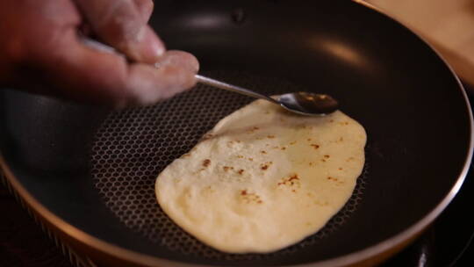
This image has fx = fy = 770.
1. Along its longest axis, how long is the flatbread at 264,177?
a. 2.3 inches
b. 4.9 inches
b
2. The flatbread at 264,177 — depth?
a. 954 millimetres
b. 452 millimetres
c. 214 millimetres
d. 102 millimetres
b
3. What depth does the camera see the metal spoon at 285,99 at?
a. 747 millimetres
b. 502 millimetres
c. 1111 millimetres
b
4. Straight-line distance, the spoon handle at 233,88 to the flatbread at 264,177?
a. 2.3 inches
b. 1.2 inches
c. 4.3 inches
a
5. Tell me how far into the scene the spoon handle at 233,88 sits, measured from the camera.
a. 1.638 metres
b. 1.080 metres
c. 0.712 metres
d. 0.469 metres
d
